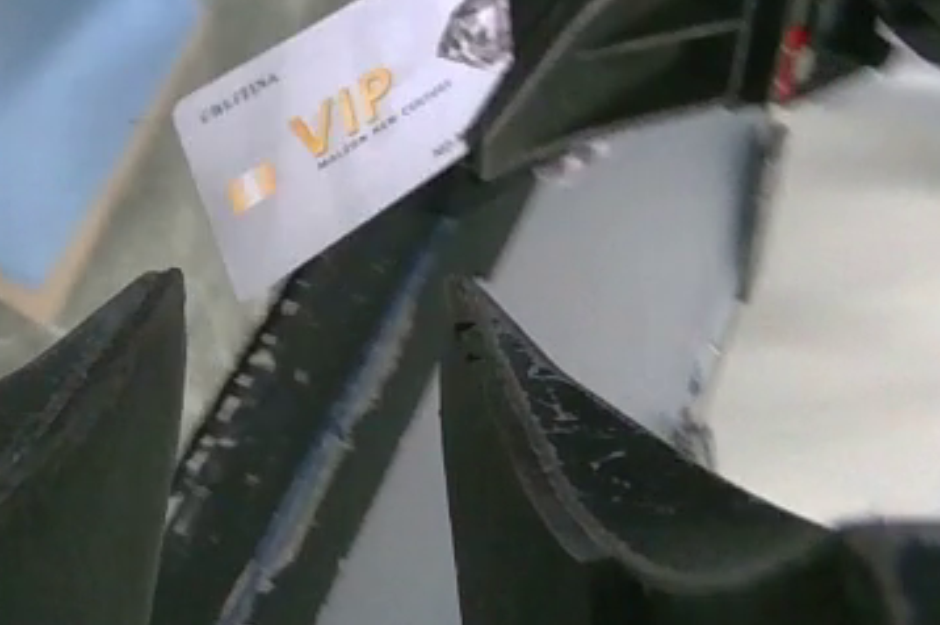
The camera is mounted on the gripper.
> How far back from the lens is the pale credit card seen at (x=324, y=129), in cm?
24.6
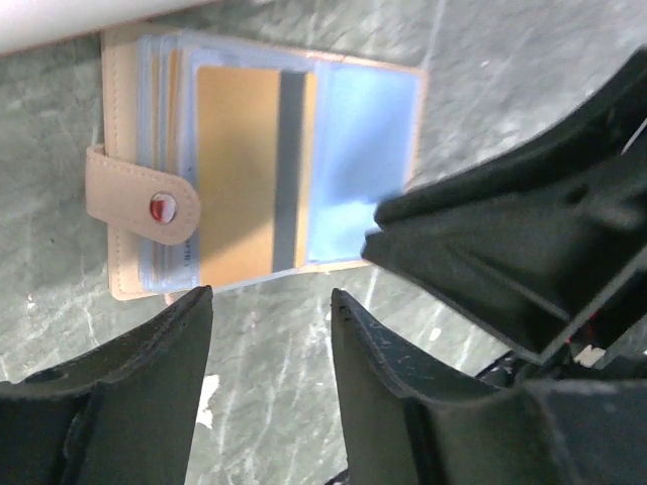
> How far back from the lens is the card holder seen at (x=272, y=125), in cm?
17.3
